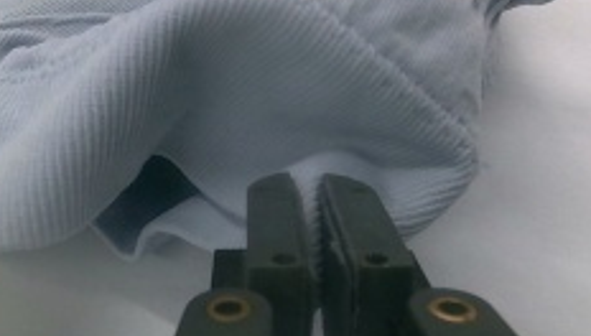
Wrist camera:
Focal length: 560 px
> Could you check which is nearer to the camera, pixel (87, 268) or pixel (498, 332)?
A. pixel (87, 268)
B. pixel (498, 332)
B
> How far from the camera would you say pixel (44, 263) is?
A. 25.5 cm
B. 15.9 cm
B
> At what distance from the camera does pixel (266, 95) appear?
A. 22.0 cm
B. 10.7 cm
B
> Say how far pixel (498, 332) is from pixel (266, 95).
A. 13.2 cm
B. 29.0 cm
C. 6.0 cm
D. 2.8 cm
C
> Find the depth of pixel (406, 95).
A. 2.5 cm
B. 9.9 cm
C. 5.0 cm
B
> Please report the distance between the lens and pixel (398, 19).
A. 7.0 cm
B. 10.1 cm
B
